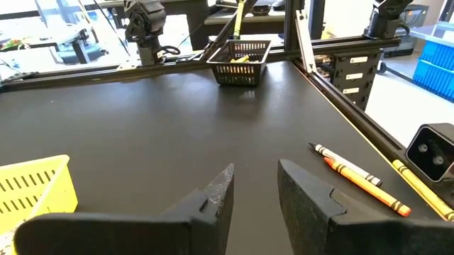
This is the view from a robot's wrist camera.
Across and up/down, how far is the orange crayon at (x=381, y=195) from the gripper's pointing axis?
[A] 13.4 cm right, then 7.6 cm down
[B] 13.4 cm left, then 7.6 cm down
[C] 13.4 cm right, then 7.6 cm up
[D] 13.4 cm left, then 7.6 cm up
A
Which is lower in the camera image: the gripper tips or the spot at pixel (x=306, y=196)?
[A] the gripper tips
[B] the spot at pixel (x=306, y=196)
B
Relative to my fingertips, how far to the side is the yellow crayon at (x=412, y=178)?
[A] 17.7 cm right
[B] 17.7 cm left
A
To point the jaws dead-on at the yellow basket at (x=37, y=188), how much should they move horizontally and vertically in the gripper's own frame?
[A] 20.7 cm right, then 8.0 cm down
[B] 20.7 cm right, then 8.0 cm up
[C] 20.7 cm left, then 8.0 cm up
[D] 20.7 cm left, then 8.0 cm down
D
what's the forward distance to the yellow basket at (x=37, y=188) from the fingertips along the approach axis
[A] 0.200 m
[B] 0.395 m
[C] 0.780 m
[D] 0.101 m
D
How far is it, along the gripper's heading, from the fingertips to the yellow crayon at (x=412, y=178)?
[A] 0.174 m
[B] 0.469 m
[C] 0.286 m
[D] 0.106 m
D
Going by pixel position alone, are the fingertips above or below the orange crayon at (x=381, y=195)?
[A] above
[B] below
A
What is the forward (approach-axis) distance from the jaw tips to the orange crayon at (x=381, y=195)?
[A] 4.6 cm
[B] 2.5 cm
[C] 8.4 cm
C
